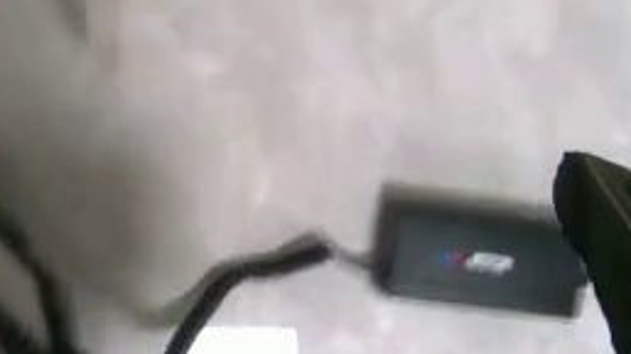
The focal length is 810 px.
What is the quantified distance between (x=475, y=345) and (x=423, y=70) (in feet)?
0.907

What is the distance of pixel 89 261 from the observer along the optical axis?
747mm

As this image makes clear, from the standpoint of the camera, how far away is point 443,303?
2.617 feet

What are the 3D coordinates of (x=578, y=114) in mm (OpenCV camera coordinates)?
(254, -61, 837)

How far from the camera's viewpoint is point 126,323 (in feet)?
2.475

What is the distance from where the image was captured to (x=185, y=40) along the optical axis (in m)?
0.763

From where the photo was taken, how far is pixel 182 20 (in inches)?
30.03

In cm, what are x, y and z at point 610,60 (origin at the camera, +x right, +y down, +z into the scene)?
(28.6, -11.5, 84.5)

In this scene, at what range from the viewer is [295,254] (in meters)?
0.787

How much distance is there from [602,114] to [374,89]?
0.229 meters

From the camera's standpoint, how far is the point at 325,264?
2.603 feet

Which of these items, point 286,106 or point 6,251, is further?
point 286,106

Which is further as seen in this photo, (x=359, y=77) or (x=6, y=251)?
(x=359, y=77)

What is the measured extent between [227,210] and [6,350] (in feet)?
1.007

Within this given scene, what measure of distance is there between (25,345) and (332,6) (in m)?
0.448

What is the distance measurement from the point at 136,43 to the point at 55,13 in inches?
3.19

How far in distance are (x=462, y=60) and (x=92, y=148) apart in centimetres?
37.2

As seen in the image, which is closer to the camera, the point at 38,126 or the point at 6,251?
the point at 6,251

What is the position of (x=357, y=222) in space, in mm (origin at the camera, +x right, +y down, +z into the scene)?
(38, 45, 800)

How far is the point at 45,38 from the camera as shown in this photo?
2.405 feet

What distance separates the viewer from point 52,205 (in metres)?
0.738
